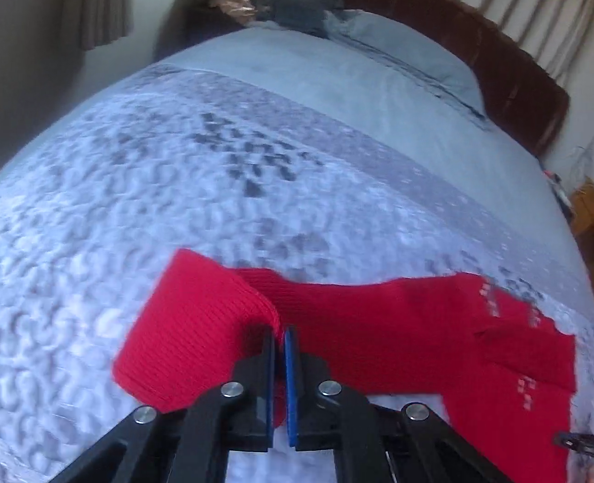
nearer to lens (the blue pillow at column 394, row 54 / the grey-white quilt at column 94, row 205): grey-white quilt
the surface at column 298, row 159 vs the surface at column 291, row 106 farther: surface at column 291, row 106
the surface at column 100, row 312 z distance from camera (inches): 7.2
